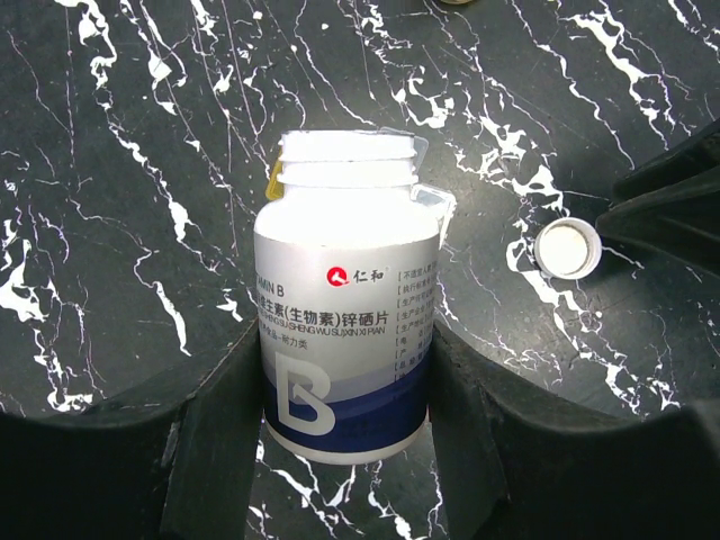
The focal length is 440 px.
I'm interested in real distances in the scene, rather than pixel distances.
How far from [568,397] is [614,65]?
0.748ft

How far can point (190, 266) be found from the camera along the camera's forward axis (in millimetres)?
301

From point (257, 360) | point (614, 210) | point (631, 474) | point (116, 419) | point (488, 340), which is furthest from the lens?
point (488, 340)

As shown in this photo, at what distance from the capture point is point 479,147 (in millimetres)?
300

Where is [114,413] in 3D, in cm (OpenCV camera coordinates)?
(-3.8, 2.3, 7.0)

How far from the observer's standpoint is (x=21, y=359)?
0.987 ft

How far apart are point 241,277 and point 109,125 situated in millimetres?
145

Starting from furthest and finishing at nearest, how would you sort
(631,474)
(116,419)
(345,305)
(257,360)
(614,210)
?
(614,210), (257,360), (345,305), (116,419), (631,474)

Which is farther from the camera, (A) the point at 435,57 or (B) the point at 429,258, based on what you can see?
(A) the point at 435,57

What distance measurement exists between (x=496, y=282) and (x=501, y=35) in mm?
172

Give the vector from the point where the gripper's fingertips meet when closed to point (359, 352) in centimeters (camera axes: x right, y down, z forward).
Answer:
(0.4, 0.0, -4.2)

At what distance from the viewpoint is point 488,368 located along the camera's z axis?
3.86 inches

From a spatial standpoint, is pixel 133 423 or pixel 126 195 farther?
pixel 126 195

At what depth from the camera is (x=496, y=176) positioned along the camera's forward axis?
0.978ft

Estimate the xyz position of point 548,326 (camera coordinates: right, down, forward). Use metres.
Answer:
(0.130, 0.036, 0.291)

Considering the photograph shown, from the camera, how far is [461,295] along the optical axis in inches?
11.58

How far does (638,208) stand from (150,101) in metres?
0.32

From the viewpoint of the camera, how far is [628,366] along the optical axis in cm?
28.8

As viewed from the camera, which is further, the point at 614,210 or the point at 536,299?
the point at 536,299

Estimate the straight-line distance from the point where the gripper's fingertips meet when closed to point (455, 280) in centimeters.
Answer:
16.2

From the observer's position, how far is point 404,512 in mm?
286

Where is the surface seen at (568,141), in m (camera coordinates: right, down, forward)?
(0.148, -0.090, 0.298)

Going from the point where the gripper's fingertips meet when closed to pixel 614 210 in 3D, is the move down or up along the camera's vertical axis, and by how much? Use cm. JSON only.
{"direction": "up", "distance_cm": 5.3}

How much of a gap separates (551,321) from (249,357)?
23.6 cm

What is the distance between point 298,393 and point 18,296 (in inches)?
11.43

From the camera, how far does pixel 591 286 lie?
0.29 m

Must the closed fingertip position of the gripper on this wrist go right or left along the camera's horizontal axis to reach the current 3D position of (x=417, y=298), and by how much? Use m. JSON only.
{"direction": "right", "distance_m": 0.019}
